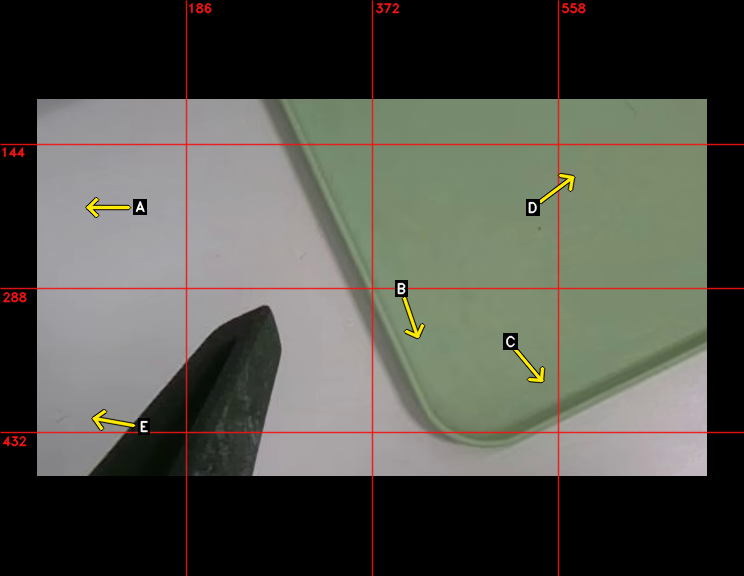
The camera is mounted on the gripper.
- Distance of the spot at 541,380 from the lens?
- 34.8 centimeters.
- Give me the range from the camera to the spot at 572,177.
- 36.7 centimeters.
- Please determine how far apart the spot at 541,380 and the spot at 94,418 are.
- 20.1 centimeters.
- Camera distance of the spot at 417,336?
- 35.3 centimeters.
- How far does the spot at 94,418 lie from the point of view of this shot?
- 34.8 centimeters.
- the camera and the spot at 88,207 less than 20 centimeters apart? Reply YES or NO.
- NO.
